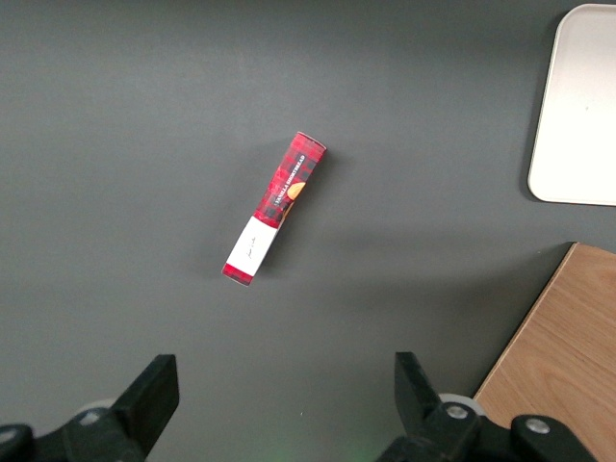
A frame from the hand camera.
<question>Find the distance between pixel (11,322) and the camera.</question>
<answer>I'd say 23.4 in.</answer>
<question>Less than 10 in between the lens and pixel (192,303)? Return a boolean.</question>
<answer>false</answer>
<question>Find the depth of pixel (92,225).</question>
<answer>Close to 22.0 in.</answer>
<question>Compute the depth of pixel (172,301) in camera coordinates.</question>
<answer>About 23.2 in from the camera.</answer>
<question>At what distance from the camera does pixel (47,346) appear?</question>
<answer>Approximately 23.9 in.</answer>
<question>What's the camera's distance to pixel (543,164)?</question>
<answer>21.1 in.</answer>
<question>Less than 50 in between the lens and pixel (389,306)? Return a boolean.</question>
<answer>true</answer>
